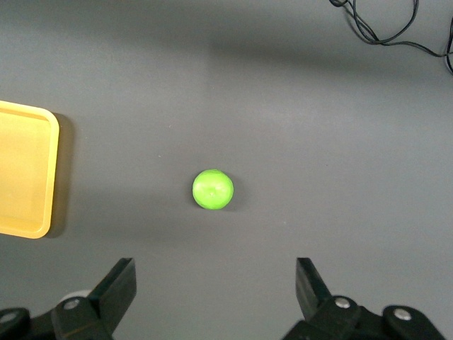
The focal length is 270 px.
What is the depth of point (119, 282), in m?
0.131
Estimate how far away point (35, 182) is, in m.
0.566
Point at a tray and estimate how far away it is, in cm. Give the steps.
Position in the image: (29, 129)
Opposite edges: (29, 106), (29, 237)
Size in the image = 237 - 106 = 131 px
Actual size ≈ 26.3 cm
Distance = focal length × actual size / size in the image = 270 × 26.3 / 131 = 54.2 cm
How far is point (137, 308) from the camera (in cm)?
60.4
